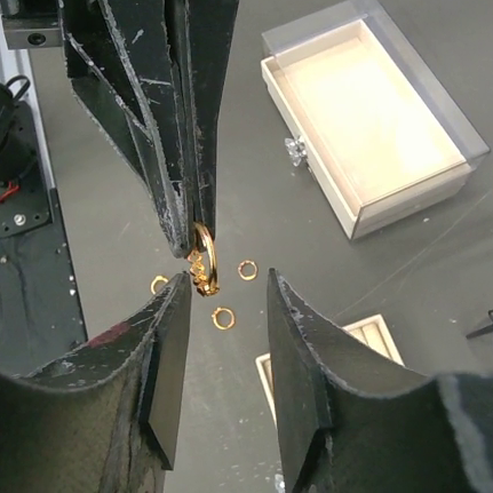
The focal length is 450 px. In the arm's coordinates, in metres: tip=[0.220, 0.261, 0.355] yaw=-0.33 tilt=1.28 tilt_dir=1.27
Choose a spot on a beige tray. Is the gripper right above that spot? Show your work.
Beige tray: pixel (373, 138)
Spot straight below the gripper: (228, 283)
Offset right in the image: about 0.129 m
Offset up in the image: about 0.244 m
Image right, in the arm's axes = (cos(yaw), sin(yaw)) = (cos(-0.33), sin(-0.33)) = (0.946, -0.324)
Image up, in the arm's axes = (-sin(yaw), cos(yaw)) = (0.324, 0.946)
Move = offset right * image right + offset up * image up = 0.129 * (0.946, -0.324) + 0.244 * (0.324, 0.946) = (0.201, 0.189) m
New position = tip + move = (0.220, 0.261) + (0.201, 0.189) = (0.421, 0.450) m
Length of the move = sqrt(0.201^2 + 0.189^2) = 0.276 m
Lined up (within 0.02 m)? 0.276 >= 0.02, so no
